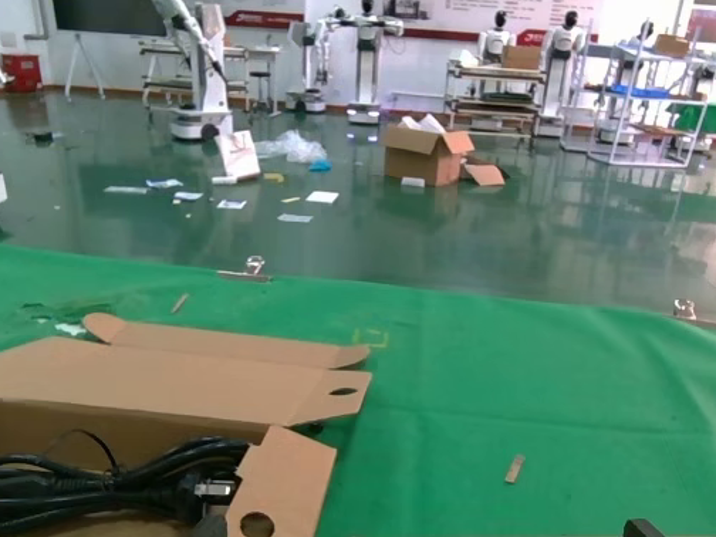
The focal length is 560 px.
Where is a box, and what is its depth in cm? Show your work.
Location: (428, 155)
Opposite edges: (385, 153), (460, 160)
Apparent size = √((460 - 385)² + (160 - 153)²) = 75 px
True size ≈ 56.9 cm
Depth = focal length × true size / apparent size = 560 × 56.9 / 75 = 424.9 cm
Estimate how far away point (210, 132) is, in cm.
489.3
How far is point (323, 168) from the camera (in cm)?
436.0
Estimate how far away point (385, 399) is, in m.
0.525
